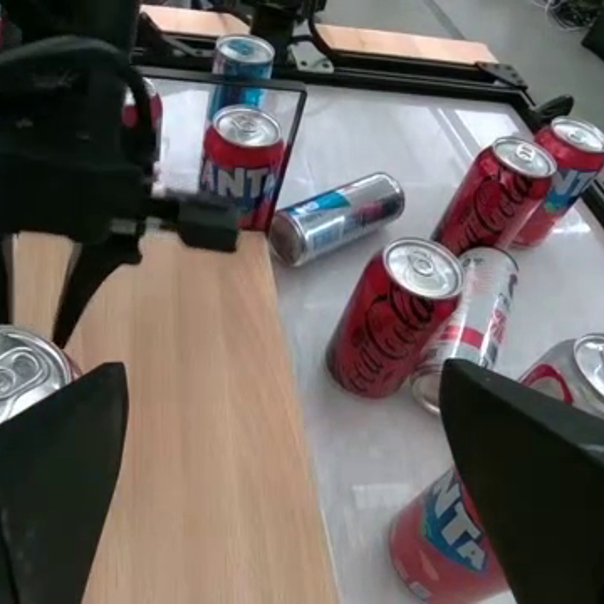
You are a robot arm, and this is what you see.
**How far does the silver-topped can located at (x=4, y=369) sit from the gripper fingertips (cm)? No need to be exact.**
15 centimeters

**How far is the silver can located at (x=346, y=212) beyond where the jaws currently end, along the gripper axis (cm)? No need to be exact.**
40 centimeters

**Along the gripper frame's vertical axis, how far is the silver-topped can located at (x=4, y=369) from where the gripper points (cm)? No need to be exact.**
down by 5 centimeters

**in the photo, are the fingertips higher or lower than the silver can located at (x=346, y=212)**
lower

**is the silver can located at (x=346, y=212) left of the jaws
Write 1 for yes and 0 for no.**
0

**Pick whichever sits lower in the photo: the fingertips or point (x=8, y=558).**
point (x=8, y=558)

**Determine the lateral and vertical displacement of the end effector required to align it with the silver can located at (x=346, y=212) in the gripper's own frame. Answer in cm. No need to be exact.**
right by 9 centimeters, down by 4 centimeters

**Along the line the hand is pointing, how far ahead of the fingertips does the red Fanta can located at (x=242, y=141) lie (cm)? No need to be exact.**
33 centimeters

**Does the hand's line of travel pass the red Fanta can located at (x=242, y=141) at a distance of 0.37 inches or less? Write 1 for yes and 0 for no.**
0

